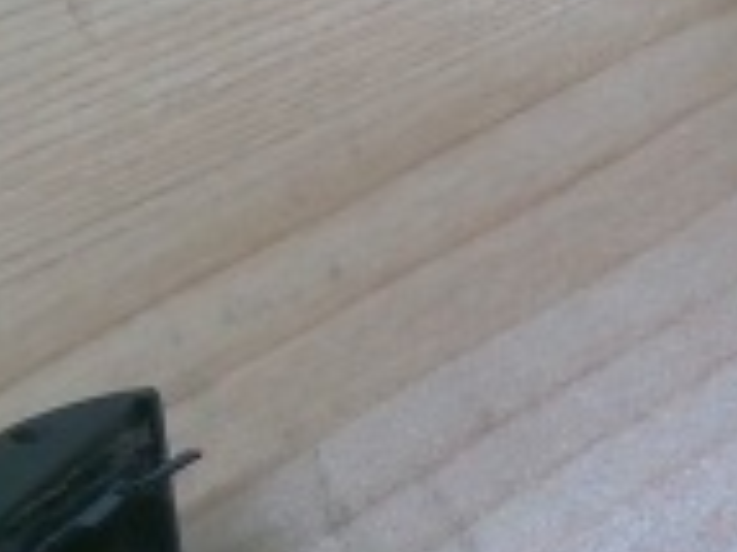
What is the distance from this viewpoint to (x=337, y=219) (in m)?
0.124

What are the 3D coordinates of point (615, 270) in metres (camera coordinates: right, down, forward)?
(0.026, -0.001, 0.115)

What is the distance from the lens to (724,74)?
0.125m

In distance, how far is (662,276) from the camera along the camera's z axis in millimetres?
114

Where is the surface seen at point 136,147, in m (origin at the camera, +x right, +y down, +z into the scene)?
(-0.025, -0.014, 0.134)

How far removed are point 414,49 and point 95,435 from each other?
69 mm

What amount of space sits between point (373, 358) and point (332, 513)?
0.017m

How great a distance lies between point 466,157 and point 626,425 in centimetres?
3.6

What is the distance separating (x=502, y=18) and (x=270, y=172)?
3.3cm

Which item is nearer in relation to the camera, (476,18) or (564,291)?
(564,291)

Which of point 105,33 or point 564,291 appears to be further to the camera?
point 105,33

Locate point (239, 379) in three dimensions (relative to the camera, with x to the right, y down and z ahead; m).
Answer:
(-0.012, 0.011, 0.117)

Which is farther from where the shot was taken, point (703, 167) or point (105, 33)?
point (105, 33)

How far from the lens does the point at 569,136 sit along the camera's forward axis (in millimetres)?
124

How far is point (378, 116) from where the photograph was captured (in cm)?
13.0

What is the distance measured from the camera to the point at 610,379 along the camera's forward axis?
0.109m

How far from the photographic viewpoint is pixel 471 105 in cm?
12.9

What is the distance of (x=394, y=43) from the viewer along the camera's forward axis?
135mm

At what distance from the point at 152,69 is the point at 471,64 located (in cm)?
3.7

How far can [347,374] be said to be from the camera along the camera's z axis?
11.5cm

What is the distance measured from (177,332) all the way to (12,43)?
46 mm
